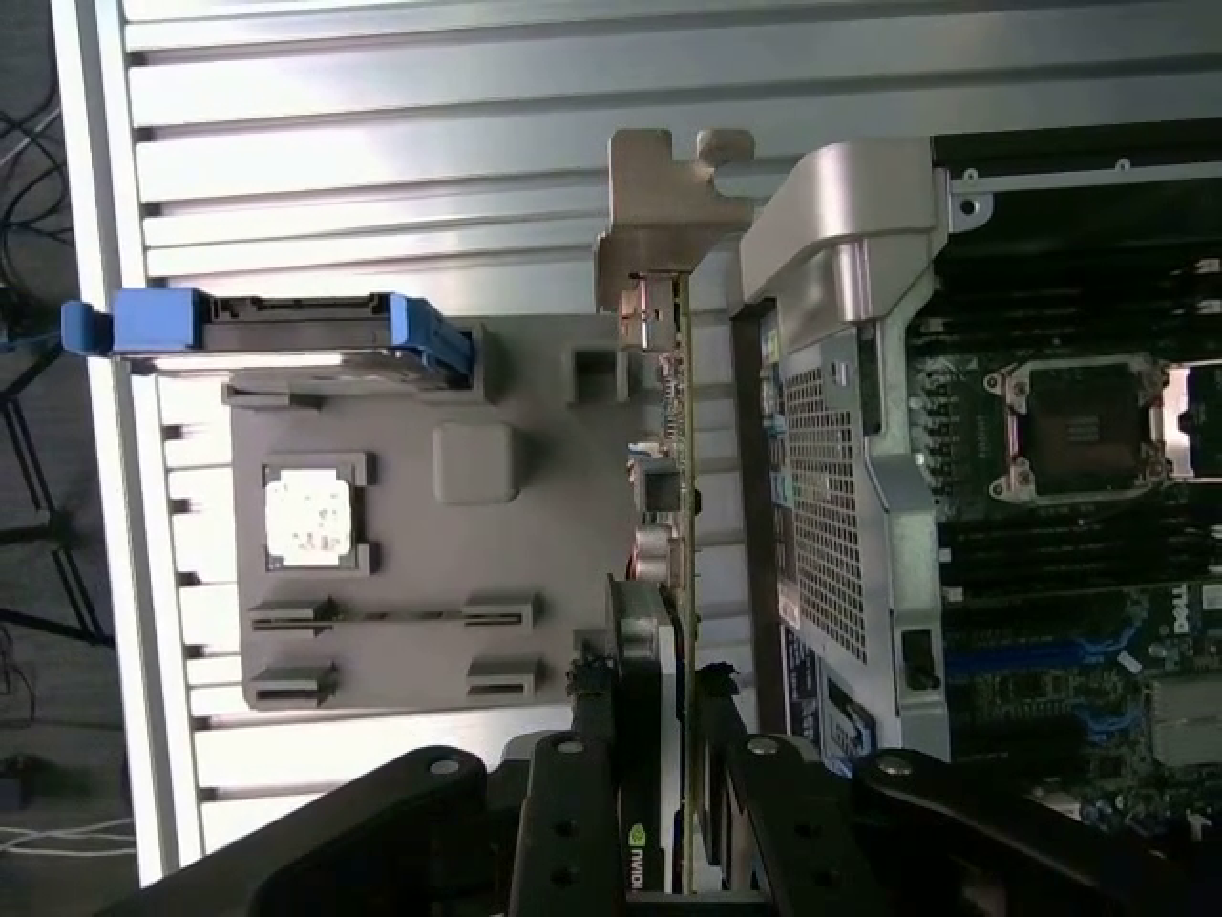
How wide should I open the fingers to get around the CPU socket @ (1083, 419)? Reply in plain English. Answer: Side to side, the width of the CPU socket @ (1083, 419) is about 8.2 cm.
